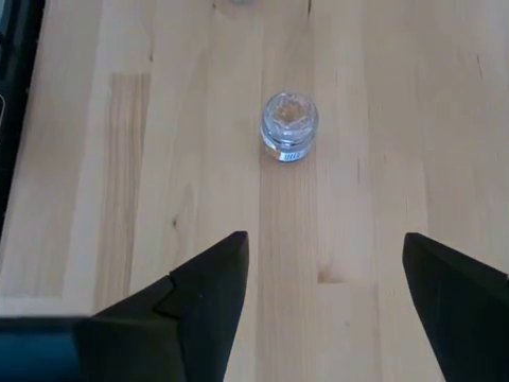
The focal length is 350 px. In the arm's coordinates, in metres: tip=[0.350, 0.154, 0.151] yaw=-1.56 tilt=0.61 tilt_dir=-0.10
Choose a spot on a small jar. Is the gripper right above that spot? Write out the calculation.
Small jar: pixel (291, 111)
Where the gripper would land: (294, 264)
Gap right in the picture ≈ -0.007 m
Gap up in the picture ≈ 0.101 m
Picture right, in the arm's axes = (cos(yaw), sin(yaw)) = (cos(-1.56), sin(-1.56)) = (0.011, -1.000)
Picture up, in the arm's axes = (-sin(yaw), cos(yaw)) = (1.000, 0.011)
Move = gap right × picture right + gap up × picture up = -0.007 × (0.011, -1.000) + 0.101 × (1.000, 0.011) = (0.101, 0.008) m
Target = tip + move = (0.350, 0.154) + (0.101, 0.008) = (0.451, 0.162) m
Distance to move = √(0.101² + 0.008²) = 0.101 m
Lined up (within 0.02 m)? 0.101 ≥ 0.02, so no
